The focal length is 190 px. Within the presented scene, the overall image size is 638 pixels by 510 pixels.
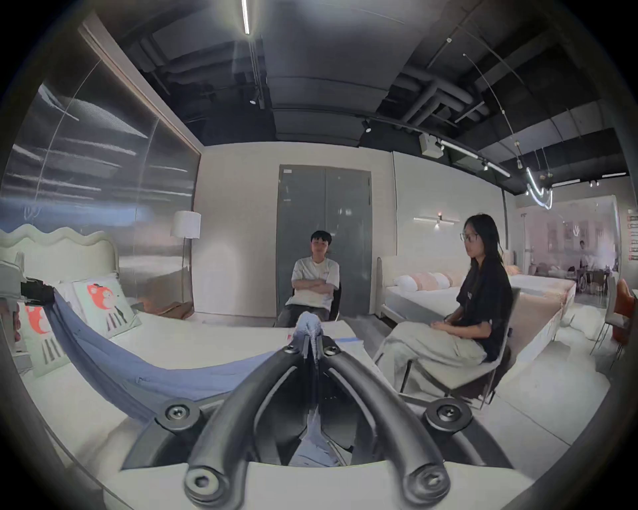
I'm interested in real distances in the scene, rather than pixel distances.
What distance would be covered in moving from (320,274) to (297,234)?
3.738 feet

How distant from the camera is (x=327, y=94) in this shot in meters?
1.613

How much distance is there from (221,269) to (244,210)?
0.944m

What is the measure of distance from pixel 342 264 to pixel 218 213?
203.6cm

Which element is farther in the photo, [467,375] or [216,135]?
[216,135]

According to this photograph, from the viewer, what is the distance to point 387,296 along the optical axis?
2.533m

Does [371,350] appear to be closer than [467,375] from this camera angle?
No

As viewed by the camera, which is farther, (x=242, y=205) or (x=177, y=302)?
(x=242, y=205)

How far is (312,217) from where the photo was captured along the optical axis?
2.724m

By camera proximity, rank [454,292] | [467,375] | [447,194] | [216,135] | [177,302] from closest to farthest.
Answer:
1. [467,375]
2. [177,302]
3. [454,292]
4. [216,135]
5. [447,194]

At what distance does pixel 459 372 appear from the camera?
64.2 centimetres

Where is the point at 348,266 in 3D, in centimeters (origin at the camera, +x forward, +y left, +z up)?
(281.0, -44.6, -16.0)

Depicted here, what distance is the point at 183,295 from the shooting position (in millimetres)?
2064

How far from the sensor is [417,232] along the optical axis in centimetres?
290.2

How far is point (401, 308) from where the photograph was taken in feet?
6.818

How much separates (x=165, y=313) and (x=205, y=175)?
221.7cm

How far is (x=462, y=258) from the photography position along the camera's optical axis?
118.46 inches

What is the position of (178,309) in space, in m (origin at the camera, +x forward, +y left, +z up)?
(1.467, 1.378, -0.527)

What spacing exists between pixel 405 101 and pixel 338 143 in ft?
5.006

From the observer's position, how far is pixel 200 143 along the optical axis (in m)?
2.301

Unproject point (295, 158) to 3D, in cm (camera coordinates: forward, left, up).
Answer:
(266.1, 36.4, 151.7)

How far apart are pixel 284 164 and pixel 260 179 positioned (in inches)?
17.12

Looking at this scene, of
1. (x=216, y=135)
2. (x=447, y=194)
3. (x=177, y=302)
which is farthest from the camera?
(x=447, y=194)
